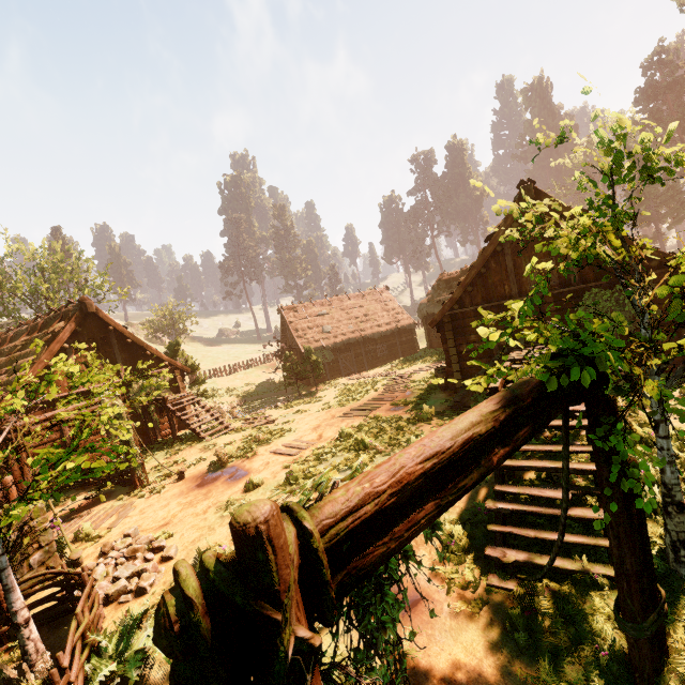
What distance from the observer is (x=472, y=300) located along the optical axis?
15.0m

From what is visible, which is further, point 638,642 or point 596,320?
point 596,320

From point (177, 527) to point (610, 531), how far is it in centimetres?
939

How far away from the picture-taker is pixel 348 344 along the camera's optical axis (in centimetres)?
3284

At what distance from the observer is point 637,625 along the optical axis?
3.25 meters

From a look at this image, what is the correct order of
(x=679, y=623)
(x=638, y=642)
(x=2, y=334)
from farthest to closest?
(x=2, y=334), (x=679, y=623), (x=638, y=642)

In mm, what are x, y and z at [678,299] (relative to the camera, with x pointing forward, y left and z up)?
(2795, -2738, 354)

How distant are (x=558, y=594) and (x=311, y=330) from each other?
94.9ft

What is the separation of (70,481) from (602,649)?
670cm

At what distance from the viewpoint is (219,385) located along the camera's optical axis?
37594 millimetres

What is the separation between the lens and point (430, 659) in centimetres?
433

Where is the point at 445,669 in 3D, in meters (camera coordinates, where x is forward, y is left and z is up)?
(4.18, -1.26, -3.99)

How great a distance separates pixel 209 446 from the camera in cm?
1516

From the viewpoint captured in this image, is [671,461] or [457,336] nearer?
[671,461]

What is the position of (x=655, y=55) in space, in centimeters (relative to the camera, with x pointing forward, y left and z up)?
(4000, -3656, 3356)

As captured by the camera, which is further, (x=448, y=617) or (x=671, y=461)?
(x=448, y=617)

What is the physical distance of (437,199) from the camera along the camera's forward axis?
77.2 m

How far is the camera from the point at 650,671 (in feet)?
10.9

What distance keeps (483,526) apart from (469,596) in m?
1.46

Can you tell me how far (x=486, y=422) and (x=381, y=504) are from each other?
97 cm

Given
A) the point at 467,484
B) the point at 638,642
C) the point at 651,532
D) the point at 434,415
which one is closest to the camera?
the point at 467,484

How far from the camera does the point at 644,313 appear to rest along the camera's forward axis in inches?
144

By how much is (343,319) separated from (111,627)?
29.4 meters
